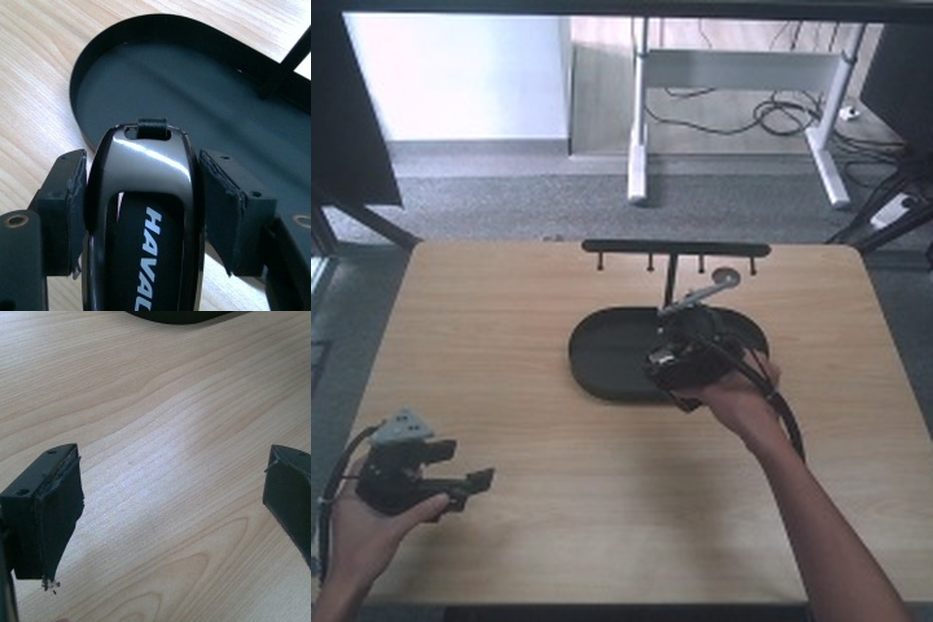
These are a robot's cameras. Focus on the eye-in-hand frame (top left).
How far is the glossy black key fob located at (145, 194) from where the picture was taken? Measure in inches. Answer: approximately 3.3 inches
How far is the thin post located at (297, 44) from where the picture was taken? Measure in inches. Answer: approximately 8.5 inches
How far is the spot at (64, 122) from where the picture was taken? Measure in inches. Answer: approximately 9.8 inches
How far is the spot at (162, 225) from where the picture was taken? Measure in inches. Answer: approximately 3.3 inches
How far is the spot at (218, 22) from where the picture was taken? Measure in inches. Answer: approximately 12.0 inches
How far is the spot at (148, 80) from where the picture was taken? Measure in inches. Answer: approximately 10.6 inches
Estimate depth: the spot at (26, 79). Measure in inches. Answer: approximately 10.2 inches
